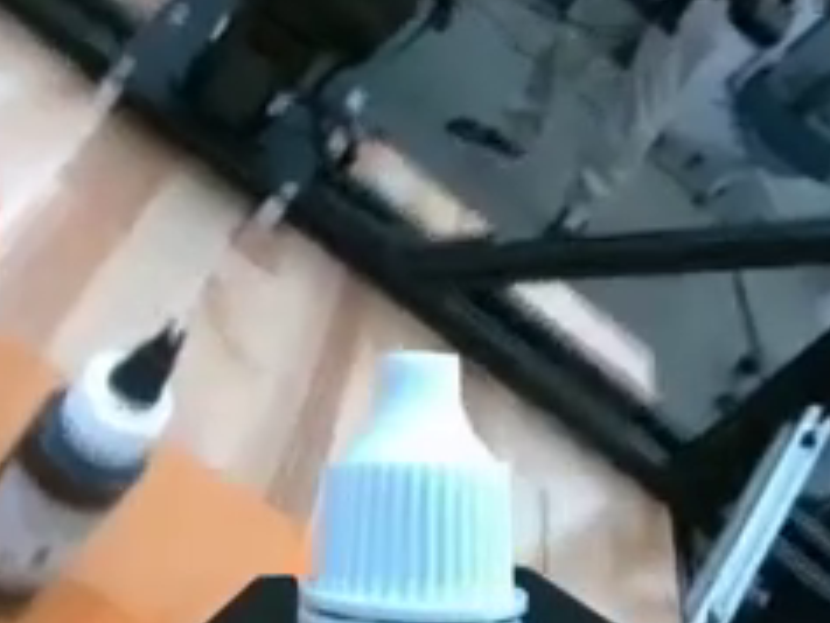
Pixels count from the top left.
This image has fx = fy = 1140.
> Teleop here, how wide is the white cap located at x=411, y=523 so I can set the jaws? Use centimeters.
1.5 centimeters.
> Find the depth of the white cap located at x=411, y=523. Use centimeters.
8.7 centimeters.
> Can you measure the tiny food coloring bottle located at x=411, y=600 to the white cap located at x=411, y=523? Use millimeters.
6 millimeters.
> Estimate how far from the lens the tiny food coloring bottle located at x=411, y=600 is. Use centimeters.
8.5 centimeters.
